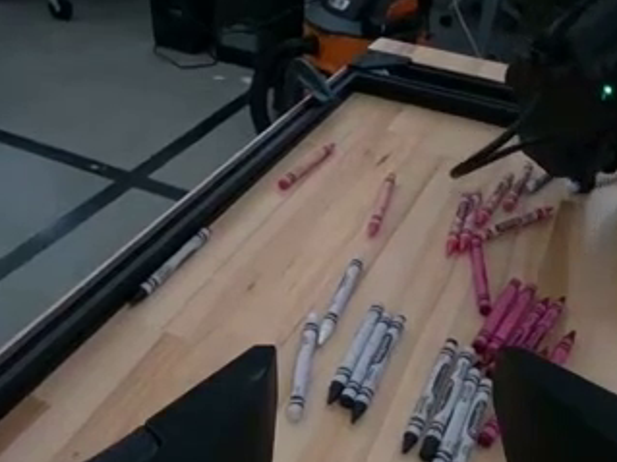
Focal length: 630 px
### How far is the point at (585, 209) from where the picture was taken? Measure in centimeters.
53.9 cm

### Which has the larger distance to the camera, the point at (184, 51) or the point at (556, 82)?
the point at (184, 51)

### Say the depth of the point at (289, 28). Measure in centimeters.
300.9 cm

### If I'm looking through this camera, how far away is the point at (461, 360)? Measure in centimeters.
37.3 cm

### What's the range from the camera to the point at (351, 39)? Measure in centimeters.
210.0 cm

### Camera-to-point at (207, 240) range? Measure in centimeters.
48.2 cm

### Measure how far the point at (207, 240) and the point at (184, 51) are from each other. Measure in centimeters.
281.0 cm

